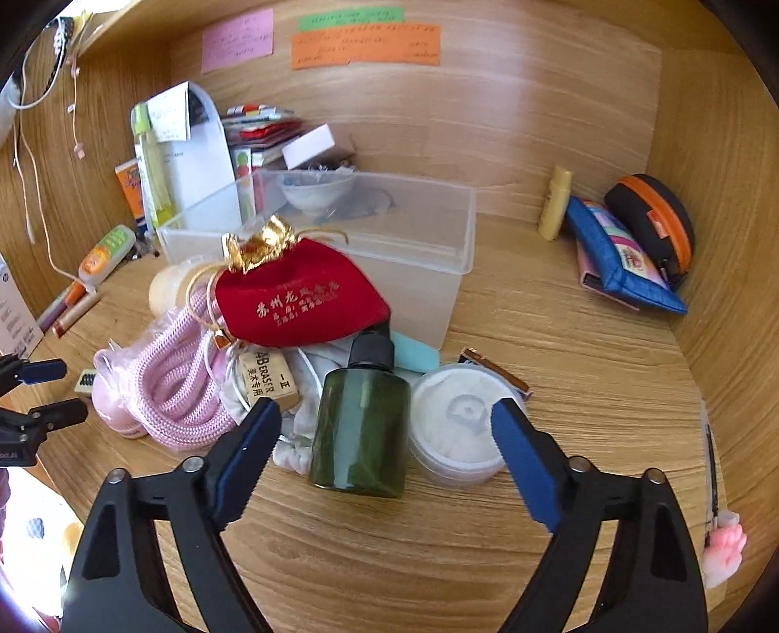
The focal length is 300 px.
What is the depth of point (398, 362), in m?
0.164
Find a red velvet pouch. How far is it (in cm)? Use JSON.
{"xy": [297, 297], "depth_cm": 14.4}
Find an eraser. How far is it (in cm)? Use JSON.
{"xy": [269, 381], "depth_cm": 13.6}
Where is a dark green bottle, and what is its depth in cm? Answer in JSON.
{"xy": [362, 428], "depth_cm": 11.3}
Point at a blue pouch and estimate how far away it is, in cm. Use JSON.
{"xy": [618, 258], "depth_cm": 21.6}
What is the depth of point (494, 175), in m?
0.358
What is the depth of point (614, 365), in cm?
19.9
